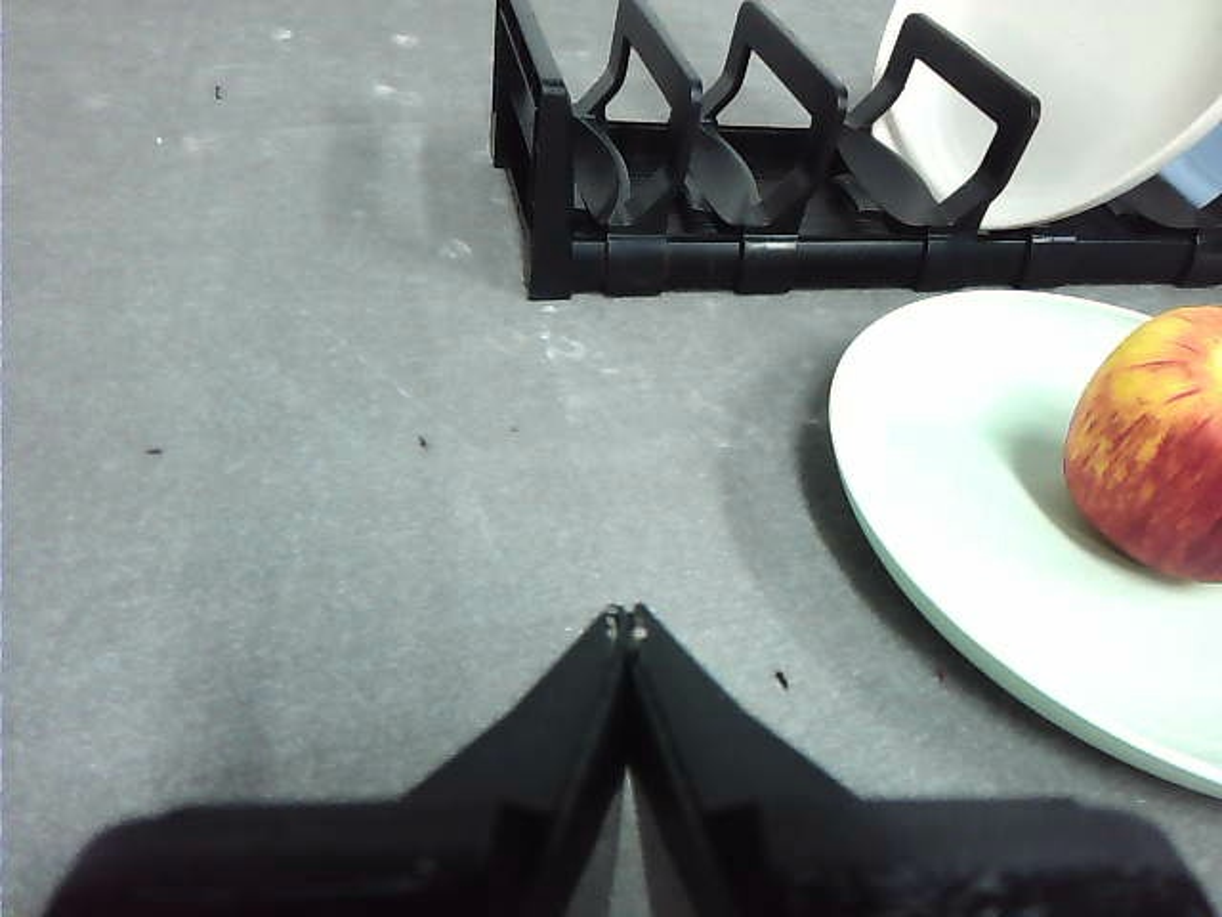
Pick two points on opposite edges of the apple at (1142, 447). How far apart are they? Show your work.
Real size ≈ 6.7 cm
Opposite edges: (1142, 325), (1142, 562)
Size in the image = 562 - 325 = 237 px
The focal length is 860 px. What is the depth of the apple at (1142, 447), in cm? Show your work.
Distance from the camera = focal length × real size / size in the image = 860 × 6.7 / 237 = 24.3 cm
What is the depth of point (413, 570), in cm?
22.9
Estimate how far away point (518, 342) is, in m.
0.31
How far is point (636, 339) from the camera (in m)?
0.32
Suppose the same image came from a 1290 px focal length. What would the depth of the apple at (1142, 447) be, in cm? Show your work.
Distance from the camera = focal length × real size / size in the image = 1290 × 6.7 / 237 = 36.5 cm
